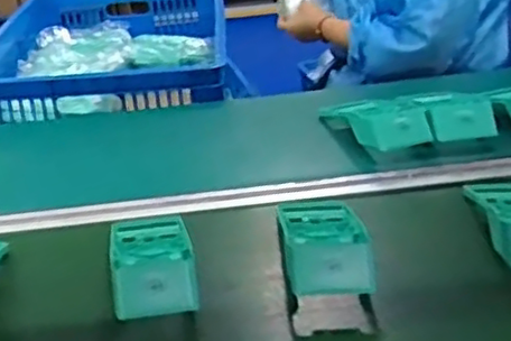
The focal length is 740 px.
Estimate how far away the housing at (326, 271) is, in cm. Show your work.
Endpoints: (326, 200), (326, 333)
Actual span ≈ 14.1 cm
Span in the image = 333 − 200 = 133 px
Depth = focal length × actual span ÷ span in the image = 740 × 14.1 ÷ 133 = 78.5 cm
